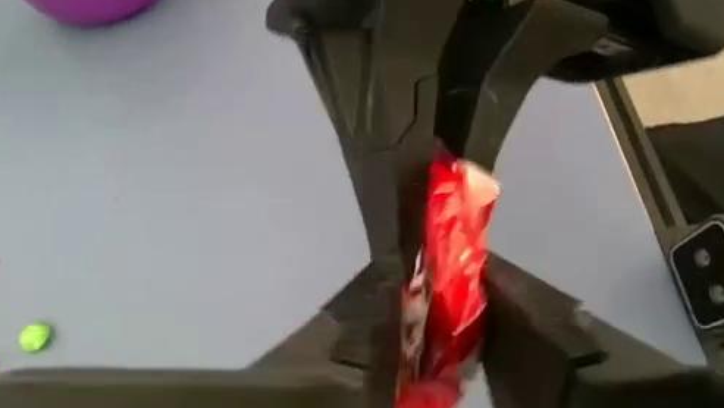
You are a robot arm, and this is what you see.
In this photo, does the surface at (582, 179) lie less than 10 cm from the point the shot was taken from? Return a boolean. False
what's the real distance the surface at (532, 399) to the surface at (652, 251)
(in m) 0.23 m
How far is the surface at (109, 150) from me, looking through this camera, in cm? 32 cm
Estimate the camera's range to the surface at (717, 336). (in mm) 221 mm
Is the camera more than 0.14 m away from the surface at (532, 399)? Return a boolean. False
